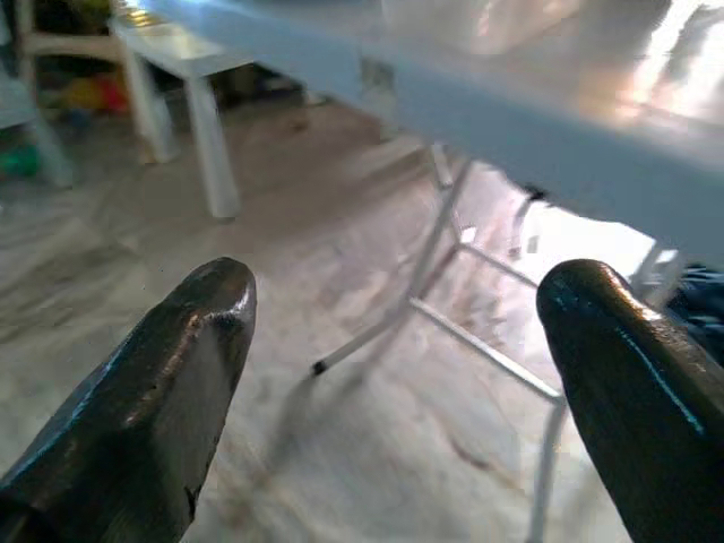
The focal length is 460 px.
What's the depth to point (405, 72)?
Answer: 27.1 centimeters
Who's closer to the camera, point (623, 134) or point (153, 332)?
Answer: Point (153, 332)
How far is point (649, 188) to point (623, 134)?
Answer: 2.7 centimeters
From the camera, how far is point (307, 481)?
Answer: 83.1 centimeters
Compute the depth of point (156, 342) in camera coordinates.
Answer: 6.7 centimeters
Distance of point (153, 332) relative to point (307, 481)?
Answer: 85.3 centimeters
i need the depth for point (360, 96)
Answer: 30.4 centimeters
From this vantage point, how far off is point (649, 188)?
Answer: 20.6 centimeters
